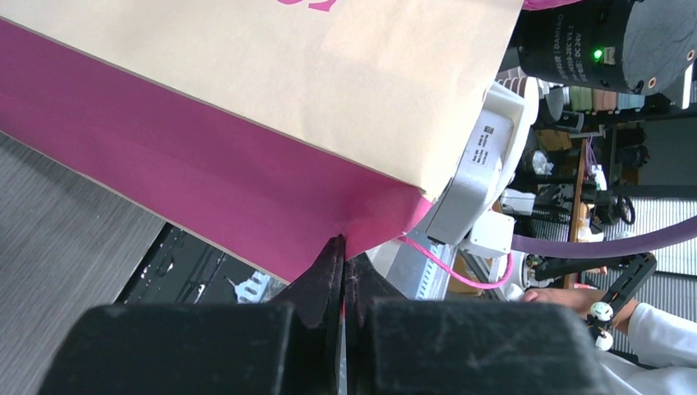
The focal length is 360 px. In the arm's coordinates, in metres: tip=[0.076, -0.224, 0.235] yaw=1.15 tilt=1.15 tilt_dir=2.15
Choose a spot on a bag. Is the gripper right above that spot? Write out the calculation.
Bag: pixel (270, 117)
Where the gripper would land: (136, 223)
Gap right in the picture ≈ -0.046 m, ignoring height (the point only appears right of the landing spot because of the viewpoint)
Gap up in the picture ≈ 0.043 m
Picture right, in the arm's axes = (cos(yaw), sin(yaw)) = (cos(1.15), sin(1.15)) = (0.408, 0.913)
Picture up, in the arm's axes = (-sin(yaw), cos(yaw)) = (-0.913, 0.408)
Move = gap right * picture right + gap up * picture up = -0.046 * (0.408, 0.913) + 0.043 * (-0.913, 0.408) = (-0.058, -0.024) m
New position = tip + move = (0.076, -0.224) + (-0.058, -0.024) = (0.018, -0.248) m
Distance to move = sqrt((-0.058)^2 + (-0.024)^2) = 0.063 m
Lined up (within 0.02 m)? 0.063 >= 0.02, so no
